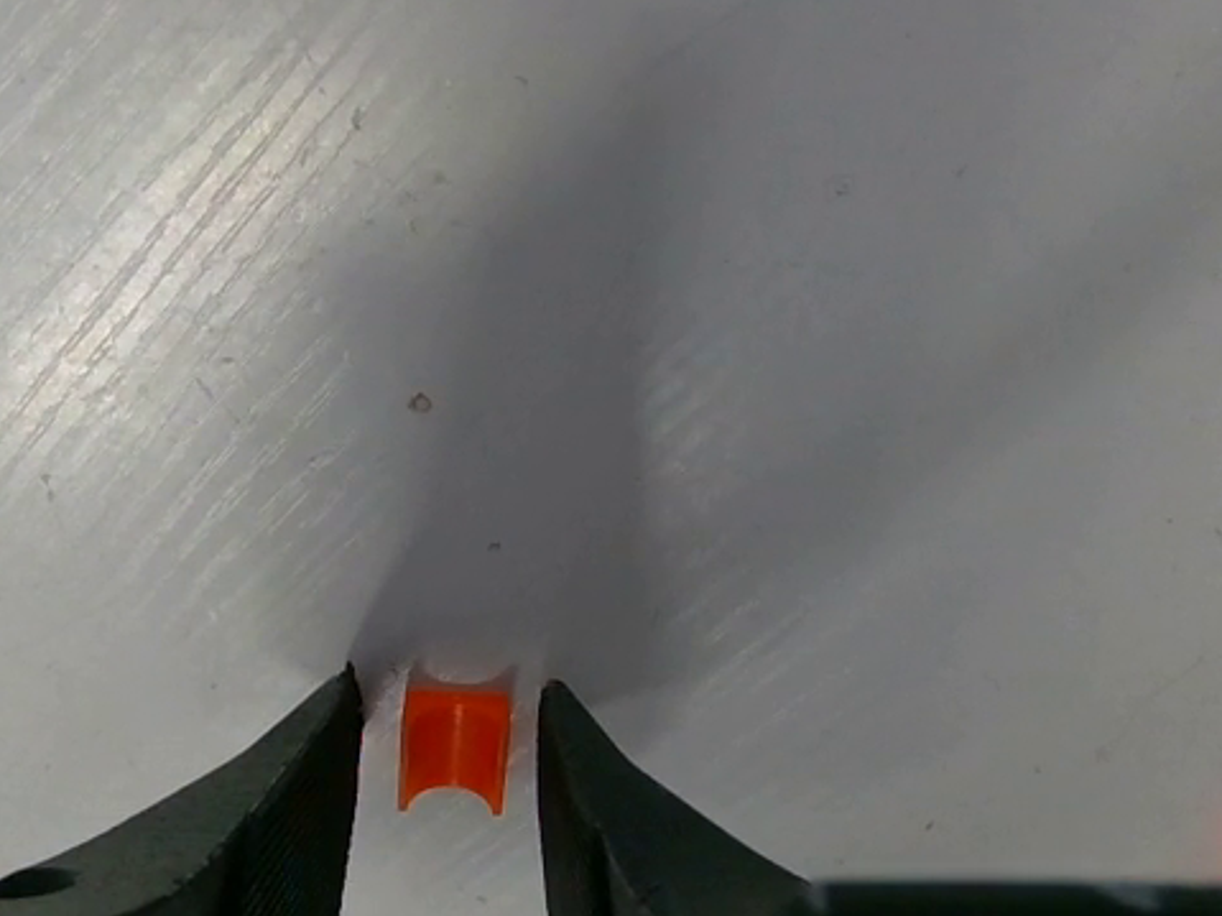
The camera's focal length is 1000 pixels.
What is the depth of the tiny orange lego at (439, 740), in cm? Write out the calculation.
Physical size ≈ 1.7 cm
Edges: (398, 739), (510, 742)
Size in the image = √((510 - 398)² + (742 - 739)²) = 112 px
Depth = focal length × physical size / size in the image = 1000 × 1.7 / 112 = 15.2 cm
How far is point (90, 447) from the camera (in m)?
0.13
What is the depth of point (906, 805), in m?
0.16
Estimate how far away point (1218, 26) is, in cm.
11.1
